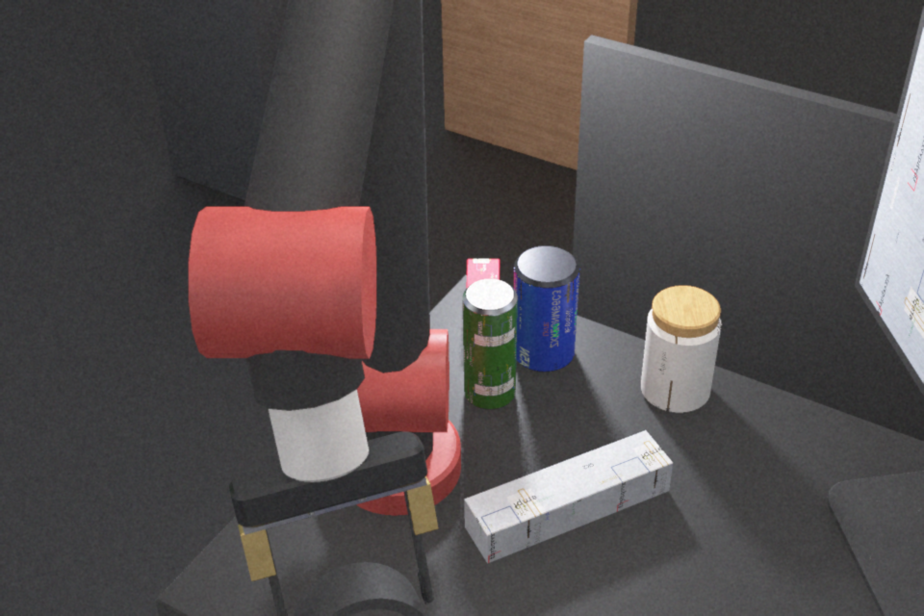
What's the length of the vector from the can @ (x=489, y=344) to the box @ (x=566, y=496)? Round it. Roughly 17 cm.
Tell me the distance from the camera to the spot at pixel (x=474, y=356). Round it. 120 cm or so.
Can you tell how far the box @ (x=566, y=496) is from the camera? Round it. It's 110 cm away.
